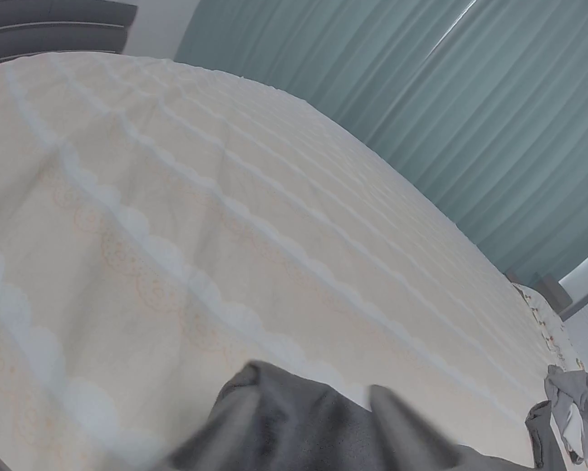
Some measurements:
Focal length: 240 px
range to the spot at pixel <519, 176>: 40 inches
range to the spot at pixel <344, 301>: 7 inches
range to the spot at pixel <334, 171>: 16 inches
range to the spot at pixel <493, 444>: 5 inches
range to the spot at pixel <418, 394>: 5 inches
range to the spot at pixel <453, 426>: 5 inches
